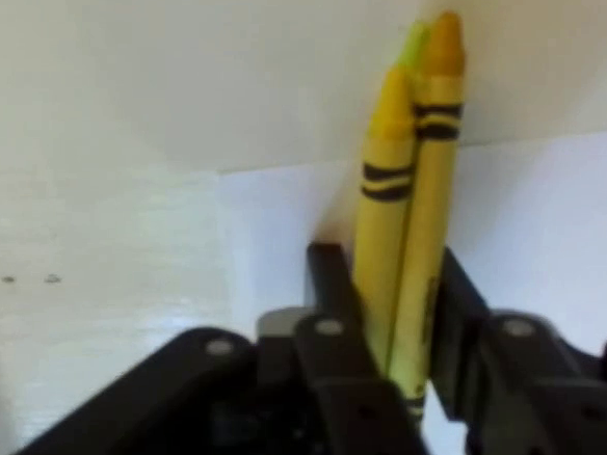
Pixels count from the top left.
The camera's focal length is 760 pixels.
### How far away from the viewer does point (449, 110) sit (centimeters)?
That's 14.1 centimeters.

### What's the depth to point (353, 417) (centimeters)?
That's 9.8 centimeters.

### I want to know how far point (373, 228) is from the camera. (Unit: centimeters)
Looks like 14.4 centimeters.

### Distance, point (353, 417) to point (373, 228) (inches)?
About 2.1 inches.

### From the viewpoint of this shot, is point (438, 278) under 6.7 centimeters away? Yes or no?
no

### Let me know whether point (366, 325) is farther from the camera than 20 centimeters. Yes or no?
no

